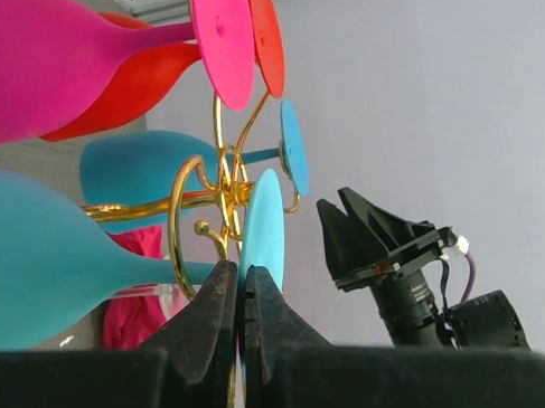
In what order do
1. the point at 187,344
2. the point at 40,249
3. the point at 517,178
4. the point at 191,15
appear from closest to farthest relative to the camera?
the point at 187,344
the point at 40,249
the point at 191,15
the point at 517,178

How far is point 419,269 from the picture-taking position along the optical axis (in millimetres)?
504

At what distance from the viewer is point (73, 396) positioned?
1.21 inches

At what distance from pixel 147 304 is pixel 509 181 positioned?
60.2 cm

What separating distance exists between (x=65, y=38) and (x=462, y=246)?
1.619 ft

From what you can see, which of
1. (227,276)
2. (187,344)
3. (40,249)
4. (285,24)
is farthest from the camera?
(285,24)

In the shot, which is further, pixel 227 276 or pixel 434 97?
pixel 434 97

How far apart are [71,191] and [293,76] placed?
1.477ft

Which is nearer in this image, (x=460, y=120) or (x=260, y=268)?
(x=260, y=268)

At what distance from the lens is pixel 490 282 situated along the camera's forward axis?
2.621 ft

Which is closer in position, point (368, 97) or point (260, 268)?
point (260, 268)

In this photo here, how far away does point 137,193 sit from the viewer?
367 millimetres

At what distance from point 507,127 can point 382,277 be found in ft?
1.547

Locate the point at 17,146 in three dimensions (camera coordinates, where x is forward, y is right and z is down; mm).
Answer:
(551, -300, -67)

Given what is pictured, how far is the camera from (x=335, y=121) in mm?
867

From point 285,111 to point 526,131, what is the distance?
596mm

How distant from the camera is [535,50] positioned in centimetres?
80.6

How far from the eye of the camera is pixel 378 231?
19.35 inches

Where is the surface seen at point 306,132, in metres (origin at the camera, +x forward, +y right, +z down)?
(0.877, 0.059, -0.128)

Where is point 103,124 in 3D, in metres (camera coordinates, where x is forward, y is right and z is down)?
(0.316, -0.113, -0.053)

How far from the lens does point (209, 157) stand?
374mm

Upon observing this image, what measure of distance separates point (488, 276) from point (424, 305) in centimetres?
36.6

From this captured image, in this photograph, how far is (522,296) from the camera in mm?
787
